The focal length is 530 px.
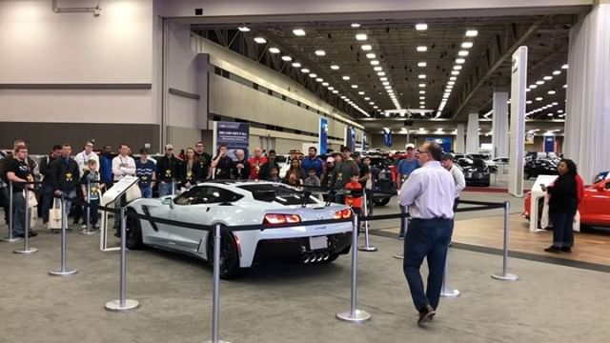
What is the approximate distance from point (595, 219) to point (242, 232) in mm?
8401

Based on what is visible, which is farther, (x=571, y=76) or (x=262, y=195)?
(x=571, y=76)

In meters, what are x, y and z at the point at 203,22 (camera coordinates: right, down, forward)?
(-3.48, -5.12, 18.22)

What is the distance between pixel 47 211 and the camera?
1099cm

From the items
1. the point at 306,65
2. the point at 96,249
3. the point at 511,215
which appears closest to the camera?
the point at 96,249

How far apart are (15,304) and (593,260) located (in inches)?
327

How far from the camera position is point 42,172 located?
10.6 meters

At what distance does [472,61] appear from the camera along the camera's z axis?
31.4m

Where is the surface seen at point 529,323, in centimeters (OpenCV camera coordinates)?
(224, 152, 530)

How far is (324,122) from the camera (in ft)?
87.5

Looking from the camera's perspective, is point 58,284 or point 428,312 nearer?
point 428,312

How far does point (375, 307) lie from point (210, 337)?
6.29 feet

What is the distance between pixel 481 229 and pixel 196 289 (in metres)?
7.66

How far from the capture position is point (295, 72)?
39688 mm

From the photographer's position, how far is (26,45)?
17.5 meters

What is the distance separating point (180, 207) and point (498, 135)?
3271 cm

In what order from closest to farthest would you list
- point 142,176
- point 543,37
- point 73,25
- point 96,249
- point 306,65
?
point 96,249 < point 142,176 < point 73,25 < point 543,37 < point 306,65

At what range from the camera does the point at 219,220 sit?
22.5 feet

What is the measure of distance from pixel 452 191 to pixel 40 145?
16194 millimetres

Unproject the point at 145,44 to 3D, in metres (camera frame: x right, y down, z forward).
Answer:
(-5.14, -4.10, 17.11)

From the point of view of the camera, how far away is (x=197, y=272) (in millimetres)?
7219

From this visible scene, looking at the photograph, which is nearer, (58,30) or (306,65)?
(58,30)

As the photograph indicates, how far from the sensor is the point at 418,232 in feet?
16.5
